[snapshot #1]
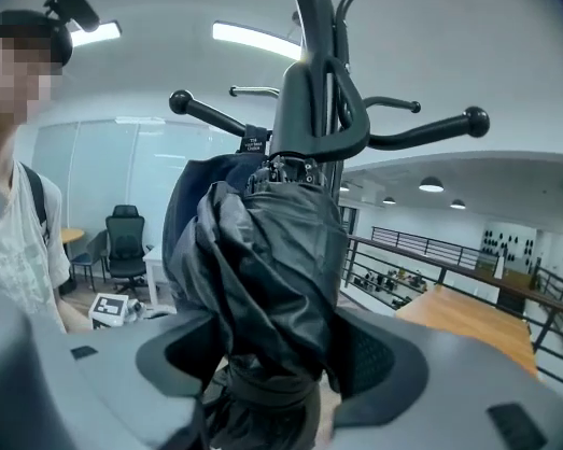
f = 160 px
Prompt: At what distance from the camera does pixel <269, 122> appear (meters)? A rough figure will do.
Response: 2.4

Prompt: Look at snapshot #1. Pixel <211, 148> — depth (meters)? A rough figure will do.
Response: 2.2

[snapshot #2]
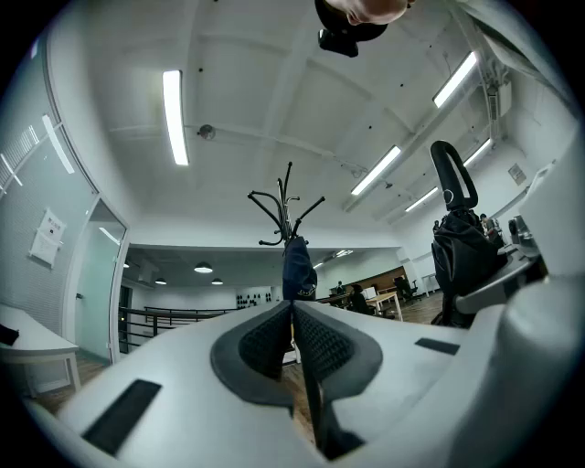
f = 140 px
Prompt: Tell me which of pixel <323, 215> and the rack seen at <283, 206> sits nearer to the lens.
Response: rack seen at <283, 206>

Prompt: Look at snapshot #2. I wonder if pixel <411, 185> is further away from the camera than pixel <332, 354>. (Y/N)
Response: Y

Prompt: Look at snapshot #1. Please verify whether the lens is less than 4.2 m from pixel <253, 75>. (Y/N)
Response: Y

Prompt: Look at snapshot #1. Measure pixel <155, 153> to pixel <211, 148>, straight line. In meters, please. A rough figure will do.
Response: 0.8

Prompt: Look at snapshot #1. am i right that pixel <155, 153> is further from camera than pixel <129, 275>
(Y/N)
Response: Y

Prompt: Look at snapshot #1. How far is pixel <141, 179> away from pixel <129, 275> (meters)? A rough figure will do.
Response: 1.3

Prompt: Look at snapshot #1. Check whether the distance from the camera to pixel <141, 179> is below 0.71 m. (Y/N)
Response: N

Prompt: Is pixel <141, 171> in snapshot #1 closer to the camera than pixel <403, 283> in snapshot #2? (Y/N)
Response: Y

